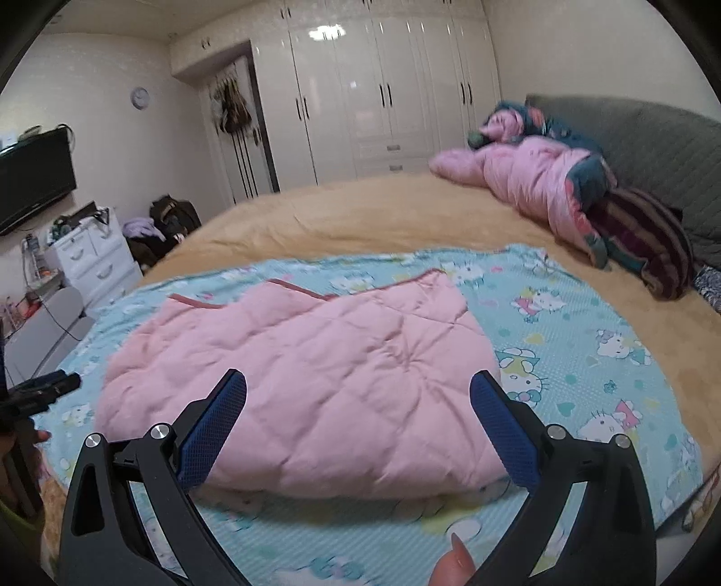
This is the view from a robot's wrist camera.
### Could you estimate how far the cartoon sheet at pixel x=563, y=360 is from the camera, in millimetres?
The depth is 325 millimetres.

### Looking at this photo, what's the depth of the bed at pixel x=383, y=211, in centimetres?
The depth is 101.8 centimetres.

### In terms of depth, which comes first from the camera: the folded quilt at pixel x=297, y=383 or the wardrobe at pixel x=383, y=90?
It looks like the folded quilt is nearer.

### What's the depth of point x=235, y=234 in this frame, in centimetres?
It's roughly 107.2 centimetres from the lens.

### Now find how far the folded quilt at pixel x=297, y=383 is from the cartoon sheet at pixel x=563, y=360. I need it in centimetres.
37.5 centimetres or so.

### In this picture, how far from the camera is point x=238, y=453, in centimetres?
I'd say 20.1 centimetres.

